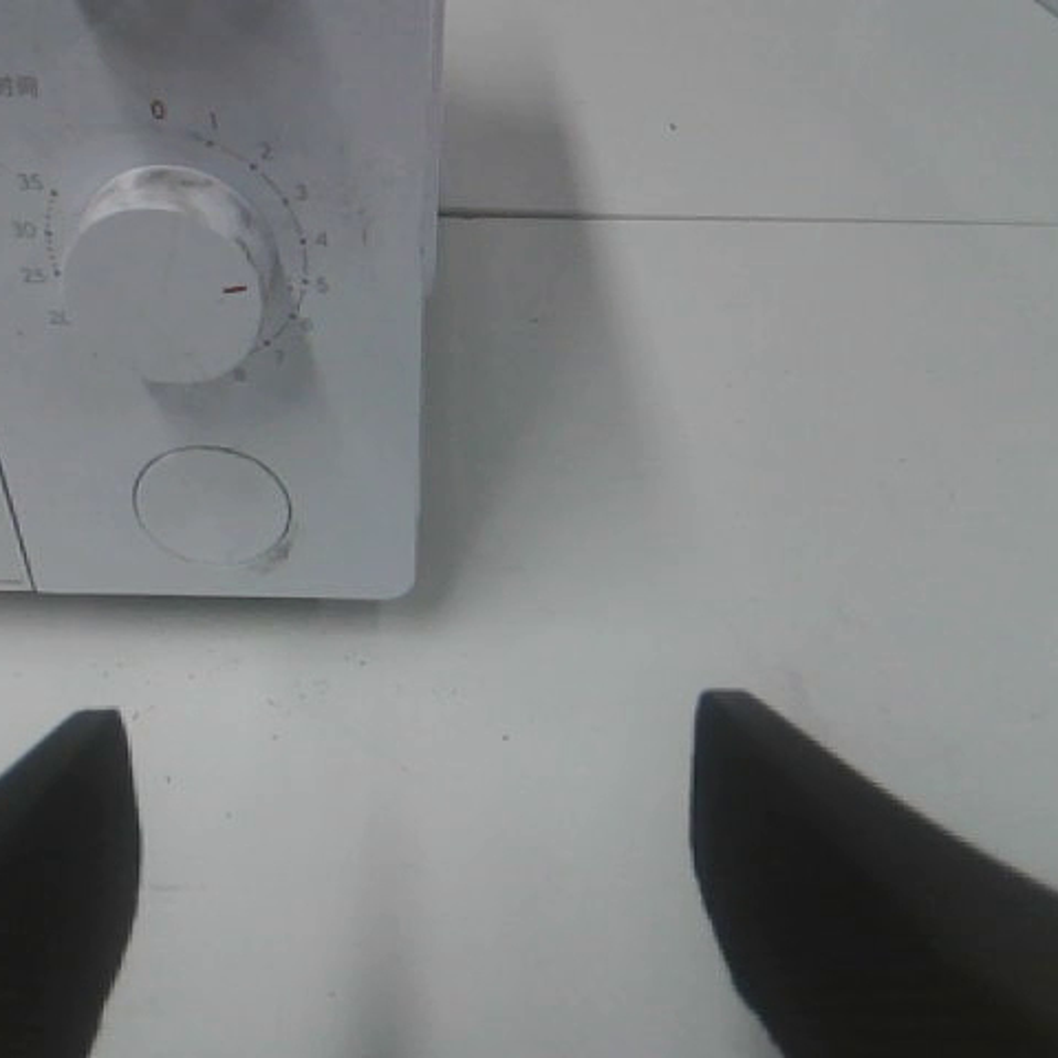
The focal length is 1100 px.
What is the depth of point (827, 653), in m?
0.29
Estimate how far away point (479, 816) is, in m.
0.24
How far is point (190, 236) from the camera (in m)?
0.19
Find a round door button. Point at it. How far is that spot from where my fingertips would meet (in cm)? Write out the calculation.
Where the fingertips would meet: pixel (398, 773), depth ≈ 12.0 cm
Round door button: pixel (212, 505), depth ≈ 24.9 cm
Forward = object depth - fingertip depth = 24.9 - 12.0 = 12.9 cm
Right of the fingertips ≈ -4.2 cm
Down from the fingertips ≈ -2.7 cm
Straight-line distance = sqrt(forward^2 + right^2 + down^2) = sqrt(12.9^2 + (-4.2)^2 + (-2.7)^2) = 13.8 cm
